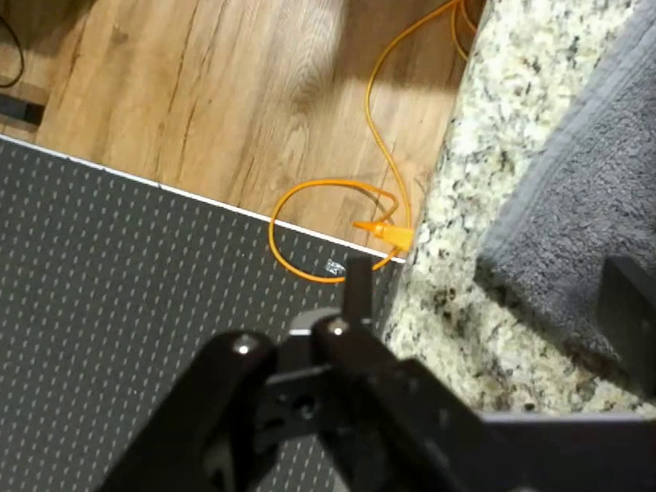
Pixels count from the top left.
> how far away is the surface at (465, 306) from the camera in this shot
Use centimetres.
28.7 cm
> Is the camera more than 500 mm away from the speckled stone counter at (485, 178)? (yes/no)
no
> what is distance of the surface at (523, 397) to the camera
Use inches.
11.3 in
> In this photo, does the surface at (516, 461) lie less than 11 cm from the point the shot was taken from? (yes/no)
yes
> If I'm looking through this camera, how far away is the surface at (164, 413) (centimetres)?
9.8 cm
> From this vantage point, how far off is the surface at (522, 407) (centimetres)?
28.7 cm
